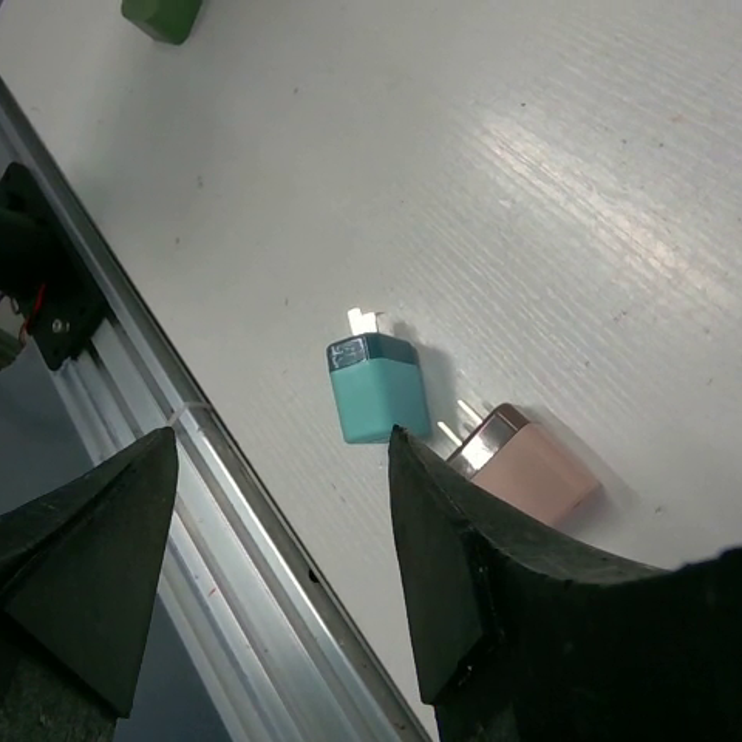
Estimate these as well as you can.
The axial distance from the jaws to the teal plug is 78 mm.
Measured sideways from the fingers, the position of the teal plug is 36 mm to the right.
